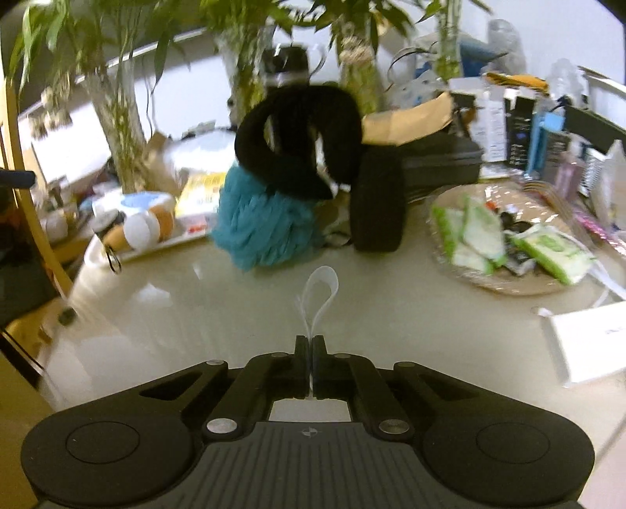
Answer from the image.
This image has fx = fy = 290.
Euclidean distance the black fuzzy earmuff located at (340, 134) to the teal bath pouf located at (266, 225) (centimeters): 11.9
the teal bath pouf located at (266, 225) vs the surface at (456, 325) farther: teal bath pouf located at (266, 225)
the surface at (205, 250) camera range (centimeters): 36.7
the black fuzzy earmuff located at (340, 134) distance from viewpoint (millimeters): 270
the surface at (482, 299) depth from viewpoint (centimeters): 26.0
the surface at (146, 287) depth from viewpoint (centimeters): 32.8
